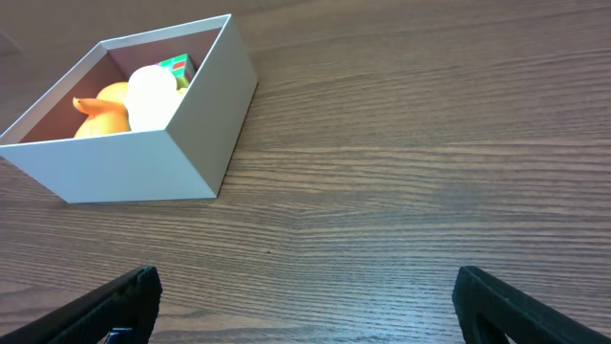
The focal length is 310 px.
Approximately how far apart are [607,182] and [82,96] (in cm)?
51.4

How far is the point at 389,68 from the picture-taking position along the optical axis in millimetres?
369

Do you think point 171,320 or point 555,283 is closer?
point 555,283

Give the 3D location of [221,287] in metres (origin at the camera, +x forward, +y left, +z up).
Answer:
(0.237, 0.062, -0.089)

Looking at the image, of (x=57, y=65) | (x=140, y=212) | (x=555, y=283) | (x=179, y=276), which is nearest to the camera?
(x=555, y=283)

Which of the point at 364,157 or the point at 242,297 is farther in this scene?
the point at 364,157

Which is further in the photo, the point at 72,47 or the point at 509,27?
the point at 72,47

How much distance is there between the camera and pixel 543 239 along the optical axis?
205 millimetres

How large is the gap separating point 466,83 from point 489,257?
19.3cm

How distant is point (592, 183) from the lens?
0.221 m

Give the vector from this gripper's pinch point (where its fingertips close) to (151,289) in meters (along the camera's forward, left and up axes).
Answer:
(-0.003, 0.045, 0.000)

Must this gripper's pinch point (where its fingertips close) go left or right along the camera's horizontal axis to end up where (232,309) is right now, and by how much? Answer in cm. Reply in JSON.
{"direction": "left", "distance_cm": 5.1}

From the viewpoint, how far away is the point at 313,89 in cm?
37.8

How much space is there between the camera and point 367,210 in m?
0.251

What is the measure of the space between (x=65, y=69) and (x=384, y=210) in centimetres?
71.5

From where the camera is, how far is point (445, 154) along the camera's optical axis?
0.268 meters

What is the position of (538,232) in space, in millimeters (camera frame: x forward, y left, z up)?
(208, -161, -42)

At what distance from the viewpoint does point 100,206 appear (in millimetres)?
330

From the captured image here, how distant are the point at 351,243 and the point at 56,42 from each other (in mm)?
887

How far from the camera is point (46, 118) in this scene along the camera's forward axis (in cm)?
32.9

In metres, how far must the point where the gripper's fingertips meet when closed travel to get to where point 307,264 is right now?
0.143

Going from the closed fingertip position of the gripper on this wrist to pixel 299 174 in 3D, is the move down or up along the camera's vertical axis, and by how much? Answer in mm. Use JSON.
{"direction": "up", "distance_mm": 31}

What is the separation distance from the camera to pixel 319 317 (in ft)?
0.677

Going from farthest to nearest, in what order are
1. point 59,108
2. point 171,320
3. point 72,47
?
point 72,47
point 59,108
point 171,320

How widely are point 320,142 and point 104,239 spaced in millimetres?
231

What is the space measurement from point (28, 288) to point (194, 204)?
0.166m

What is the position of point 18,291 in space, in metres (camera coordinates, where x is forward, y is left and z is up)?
(0.281, 0.259, -0.111)
